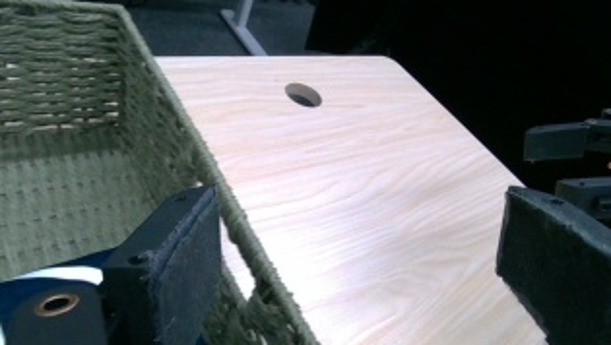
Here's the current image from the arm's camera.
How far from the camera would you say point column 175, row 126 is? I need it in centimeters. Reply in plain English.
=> The camera is separated from point column 175, row 126 by 26.2 cm.
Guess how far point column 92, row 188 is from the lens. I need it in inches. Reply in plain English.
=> The depth of point column 92, row 188 is 13.1 in.
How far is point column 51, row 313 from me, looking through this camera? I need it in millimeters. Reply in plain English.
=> Point column 51, row 313 lies at roughly 63 mm from the camera.
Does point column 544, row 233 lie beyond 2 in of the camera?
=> yep
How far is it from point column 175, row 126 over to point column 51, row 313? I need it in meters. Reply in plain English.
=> A string stretched from point column 175, row 126 to point column 51, row 313 would measure 0.209 m.
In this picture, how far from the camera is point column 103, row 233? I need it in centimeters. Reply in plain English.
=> In camera coordinates, point column 103, row 233 has a depth of 30.9 cm.
